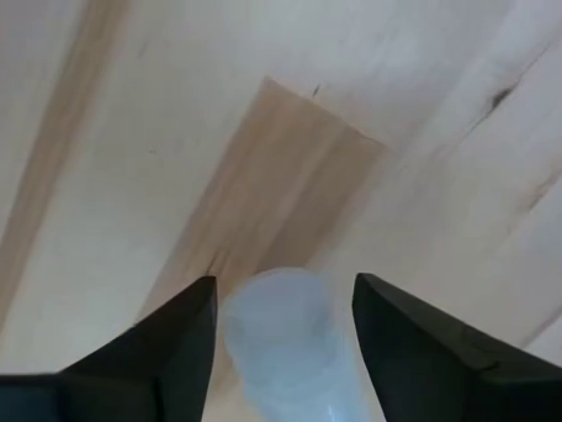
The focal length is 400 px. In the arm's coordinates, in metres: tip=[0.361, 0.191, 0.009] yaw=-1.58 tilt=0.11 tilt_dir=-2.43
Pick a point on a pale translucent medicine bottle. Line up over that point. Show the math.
Pale translucent medicine bottle: at (280, 336)
Going straight down, the gripper lands at: (279, 269)
Error right in the image ~ -0.001 m
Error up in the image ~ -0.016 m
Image right, in the arm's axes = (cos(yaw), sin(yaw)) = (cos(-1.58), sin(-1.58)) = (-0.009, -1.000)
Image up, in the arm's axes = (-sin(yaw), cos(yaw)) = (1.000, -0.009)
Move = error right * image right + error up * image up = -0.001 * (-0.009, -1.000) + (-0.016) * (1.000, -0.009) = (-0.016, 0.001) m
Target = tip + move = (0.361, 0.191) + (-0.016, 0.001) = (0.345, 0.192) m
Length of the move = sqrt((-0.016)**2 + 0.001**2) = 0.016 m
Lined up before the move (within 0.02 m)? 0.016 < 0.02, so yes
